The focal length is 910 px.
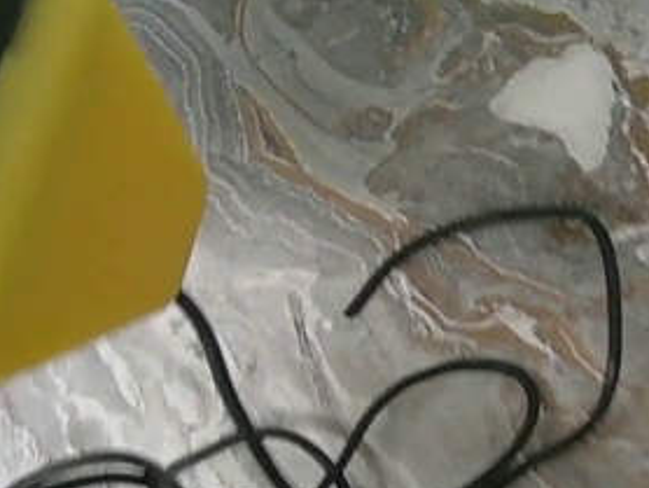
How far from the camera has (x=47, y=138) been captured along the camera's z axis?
0.223ft

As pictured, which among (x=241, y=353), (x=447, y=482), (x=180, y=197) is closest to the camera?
(x=180, y=197)

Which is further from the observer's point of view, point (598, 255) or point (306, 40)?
point (306, 40)

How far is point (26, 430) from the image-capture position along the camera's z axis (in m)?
0.167

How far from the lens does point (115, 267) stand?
84mm

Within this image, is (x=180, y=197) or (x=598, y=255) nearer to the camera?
(x=180, y=197)

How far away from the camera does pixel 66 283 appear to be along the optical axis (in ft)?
0.250

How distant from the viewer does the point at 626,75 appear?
5.48 inches

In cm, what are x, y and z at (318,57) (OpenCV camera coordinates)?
(-0.1, -3.3, 16.6)

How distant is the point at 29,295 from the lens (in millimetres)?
72

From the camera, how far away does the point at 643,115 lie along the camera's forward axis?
5.34 inches

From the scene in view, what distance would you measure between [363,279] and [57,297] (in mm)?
77

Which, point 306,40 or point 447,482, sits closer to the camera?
point 447,482

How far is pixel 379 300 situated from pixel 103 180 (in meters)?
0.074

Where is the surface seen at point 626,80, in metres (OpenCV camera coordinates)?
(0.047, -0.025, 0.139)

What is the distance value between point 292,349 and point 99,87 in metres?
0.083

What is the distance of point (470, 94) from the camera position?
15.0 centimetres

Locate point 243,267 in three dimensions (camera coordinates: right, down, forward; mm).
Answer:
(-13, 4, 158)

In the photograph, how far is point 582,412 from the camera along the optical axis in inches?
4.92

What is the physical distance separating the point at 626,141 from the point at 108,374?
9.6cm

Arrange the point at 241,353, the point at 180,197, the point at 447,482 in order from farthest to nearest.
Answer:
the point at 241,353 → the point at 447,482 → the point at 180,197

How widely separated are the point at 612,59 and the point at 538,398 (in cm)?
5.5
